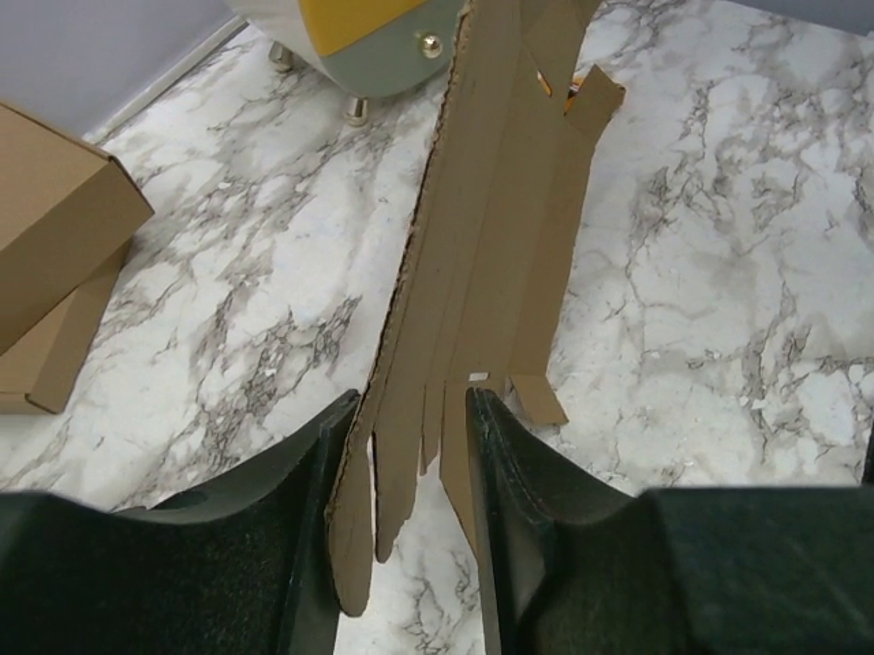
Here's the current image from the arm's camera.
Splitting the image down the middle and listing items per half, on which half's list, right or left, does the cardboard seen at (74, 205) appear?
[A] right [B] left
B
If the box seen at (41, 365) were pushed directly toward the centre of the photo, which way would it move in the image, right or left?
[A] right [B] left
A
